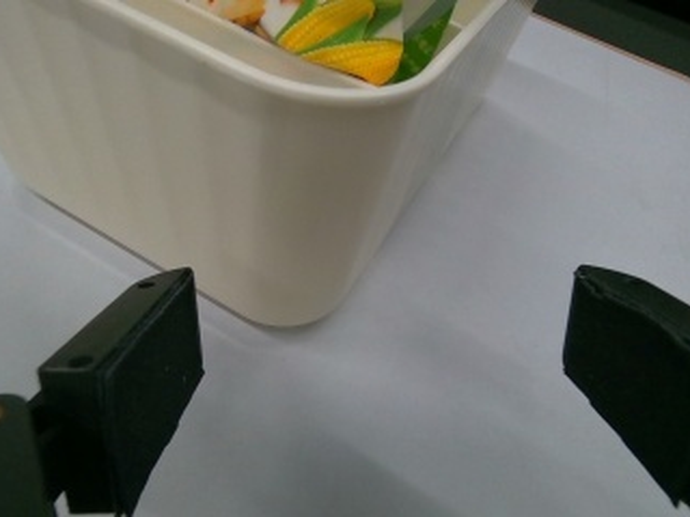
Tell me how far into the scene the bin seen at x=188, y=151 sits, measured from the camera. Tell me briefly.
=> Maybe 9.5 cm.
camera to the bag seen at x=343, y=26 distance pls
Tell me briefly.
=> Somewhere near 12.5 cm.
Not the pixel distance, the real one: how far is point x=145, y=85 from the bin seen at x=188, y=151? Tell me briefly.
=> About 1.5 cm.
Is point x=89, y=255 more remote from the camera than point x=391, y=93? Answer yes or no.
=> Yes.
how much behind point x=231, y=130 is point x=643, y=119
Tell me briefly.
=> Estimated 21.6 cm.
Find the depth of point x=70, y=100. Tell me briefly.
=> About 10.5 cm.
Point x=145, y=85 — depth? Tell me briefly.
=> Estimated at 8.7 cm.
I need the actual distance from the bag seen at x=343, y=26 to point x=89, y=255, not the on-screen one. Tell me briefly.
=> My estimate is 10.7 cm.
